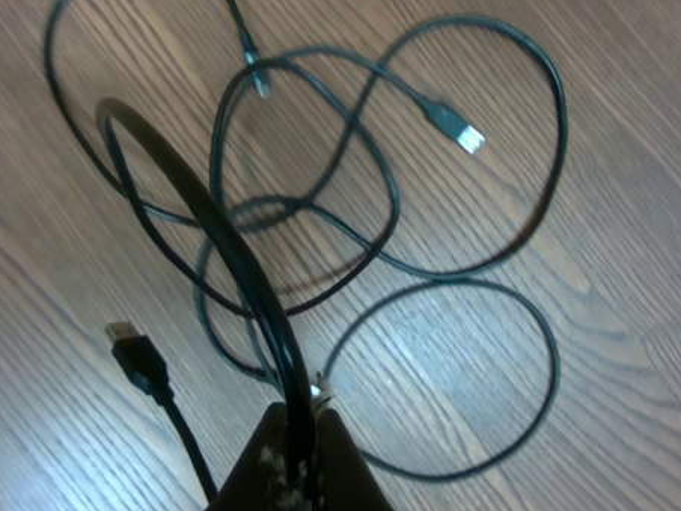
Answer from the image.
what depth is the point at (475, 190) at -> 0.334 m
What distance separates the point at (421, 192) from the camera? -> 0.331 m
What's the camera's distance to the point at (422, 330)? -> 0.331 m
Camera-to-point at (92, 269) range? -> 0.315 m
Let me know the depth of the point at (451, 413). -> 0.332 m
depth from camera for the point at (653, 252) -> 0.343 m
